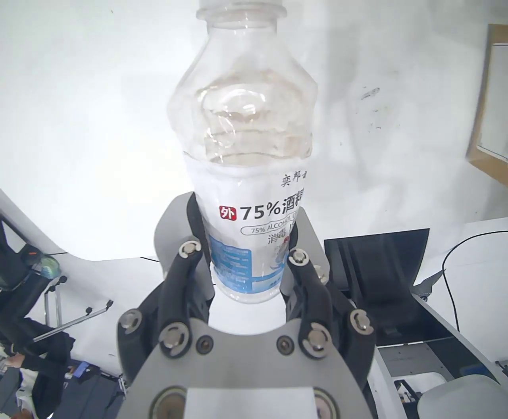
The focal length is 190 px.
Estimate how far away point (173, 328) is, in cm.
6.1
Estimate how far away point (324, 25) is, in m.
0.111
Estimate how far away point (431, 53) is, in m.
0.113
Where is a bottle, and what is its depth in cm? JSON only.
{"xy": [240, 109], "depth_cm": 6.3}
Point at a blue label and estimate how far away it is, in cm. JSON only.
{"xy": [231, 262], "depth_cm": 10.3}
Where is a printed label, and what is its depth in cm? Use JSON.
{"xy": [249, 207], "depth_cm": 7.9}
